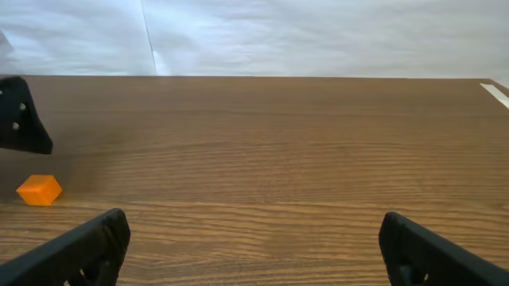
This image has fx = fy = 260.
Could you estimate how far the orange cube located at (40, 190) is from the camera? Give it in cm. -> 29.7 centimetres
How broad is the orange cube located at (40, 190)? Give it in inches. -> 1.6 inches
